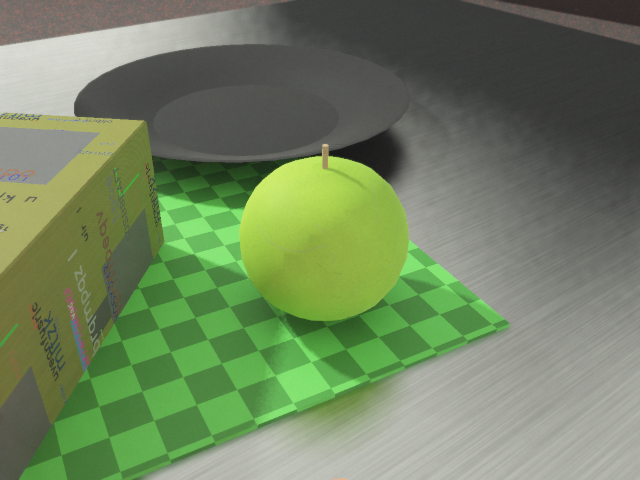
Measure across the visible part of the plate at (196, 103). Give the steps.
Real span ≈ 23.6 cm
Edges: (74, 103), (408, 103)
Span in the image = 408 - 74 = 334 px
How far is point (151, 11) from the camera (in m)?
3.328
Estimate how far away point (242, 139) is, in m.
0.445
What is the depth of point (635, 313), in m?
0.297
